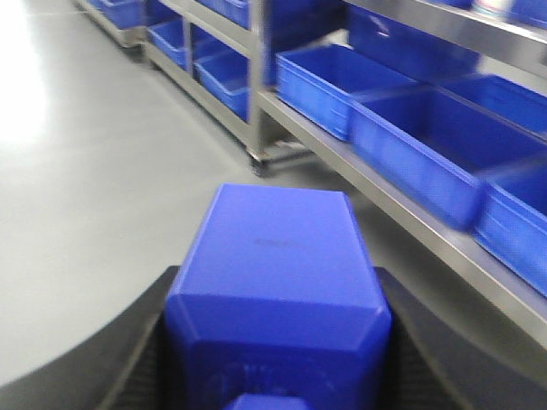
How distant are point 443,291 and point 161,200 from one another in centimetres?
108.7

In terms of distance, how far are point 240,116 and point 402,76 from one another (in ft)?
2.551

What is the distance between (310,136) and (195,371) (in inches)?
55.93

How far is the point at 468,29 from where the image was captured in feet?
2.776

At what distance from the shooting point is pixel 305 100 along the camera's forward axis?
1.548m

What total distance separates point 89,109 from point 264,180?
1.123 meters

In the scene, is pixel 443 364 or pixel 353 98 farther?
pixel 353 98

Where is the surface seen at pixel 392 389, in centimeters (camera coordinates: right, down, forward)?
(2.4, 3.7, 9.3)

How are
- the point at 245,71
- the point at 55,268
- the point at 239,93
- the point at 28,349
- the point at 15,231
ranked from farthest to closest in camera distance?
the point at 245,71 → the point at 239,93 → the point at 15,231 → the point at 55,268 → the point at 28,349

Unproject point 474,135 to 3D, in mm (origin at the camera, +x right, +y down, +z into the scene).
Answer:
(608, -210, 1354)

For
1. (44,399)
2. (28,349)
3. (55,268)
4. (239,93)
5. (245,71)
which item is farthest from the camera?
(245,71)

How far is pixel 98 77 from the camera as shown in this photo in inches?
107.93

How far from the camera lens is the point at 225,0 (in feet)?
5.769

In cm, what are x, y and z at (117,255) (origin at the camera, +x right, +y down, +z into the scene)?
(-52.6, 16.8, 153.0)

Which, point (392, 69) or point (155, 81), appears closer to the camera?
point (392, 69)

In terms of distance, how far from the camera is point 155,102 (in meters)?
2.500

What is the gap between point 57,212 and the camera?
169.2 centimetres

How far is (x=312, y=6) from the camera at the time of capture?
1.719 m

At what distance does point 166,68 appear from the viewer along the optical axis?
8.634ft

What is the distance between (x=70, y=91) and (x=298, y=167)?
1.450m

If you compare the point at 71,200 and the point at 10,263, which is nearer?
the point at 10,263

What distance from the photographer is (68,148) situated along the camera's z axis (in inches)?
81.01

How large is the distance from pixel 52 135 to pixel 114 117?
1.023 feet
